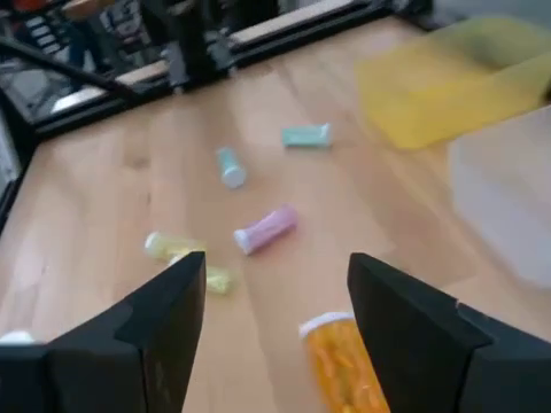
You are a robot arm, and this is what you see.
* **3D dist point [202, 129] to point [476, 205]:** 383 millimetres
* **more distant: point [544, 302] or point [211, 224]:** Point [211, 224]
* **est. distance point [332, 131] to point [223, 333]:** 291 millimetres
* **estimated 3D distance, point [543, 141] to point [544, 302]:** 183 millimetres
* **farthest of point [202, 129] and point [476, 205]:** Point [202, 129]
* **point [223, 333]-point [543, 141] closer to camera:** Point [223, 333]
